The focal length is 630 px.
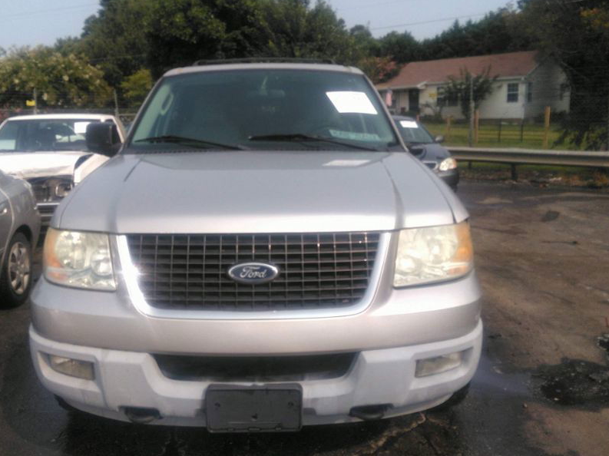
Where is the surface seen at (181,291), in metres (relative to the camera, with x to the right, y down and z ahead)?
(-0.48, 0.25, 2.43)

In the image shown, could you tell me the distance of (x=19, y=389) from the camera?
359 cm

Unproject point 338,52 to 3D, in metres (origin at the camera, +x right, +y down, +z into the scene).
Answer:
(1.09, -5.70, 20.28)

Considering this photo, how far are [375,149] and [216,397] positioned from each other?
5.92 ft

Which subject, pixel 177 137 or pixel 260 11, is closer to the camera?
pixel 177 137

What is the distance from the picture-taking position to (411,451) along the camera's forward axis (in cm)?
299

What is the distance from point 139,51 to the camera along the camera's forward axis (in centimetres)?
5293

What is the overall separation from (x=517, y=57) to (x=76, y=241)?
45.9 meters

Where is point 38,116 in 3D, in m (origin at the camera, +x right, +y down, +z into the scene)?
(-3.78, -1.58, 8.66)

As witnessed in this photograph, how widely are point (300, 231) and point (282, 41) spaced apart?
61.2 ft

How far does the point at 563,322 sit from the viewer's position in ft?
15.9

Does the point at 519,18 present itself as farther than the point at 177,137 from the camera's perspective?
Yes

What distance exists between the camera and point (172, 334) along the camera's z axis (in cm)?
236

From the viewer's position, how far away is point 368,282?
2.48 m

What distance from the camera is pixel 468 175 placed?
1426 centimetres

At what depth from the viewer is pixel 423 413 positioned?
3.35m

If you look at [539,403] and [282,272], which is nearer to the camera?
[282,272]

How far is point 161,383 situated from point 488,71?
4046 cm

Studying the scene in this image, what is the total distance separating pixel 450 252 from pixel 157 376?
1.30m

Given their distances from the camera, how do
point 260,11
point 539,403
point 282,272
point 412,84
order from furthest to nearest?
point 412,84 → point 260,11 → point 539,403 → point 282,272

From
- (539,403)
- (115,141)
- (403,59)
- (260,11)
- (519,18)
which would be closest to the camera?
(539,403)

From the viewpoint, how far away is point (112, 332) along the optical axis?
7.86ft

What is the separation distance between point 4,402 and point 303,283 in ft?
6.88
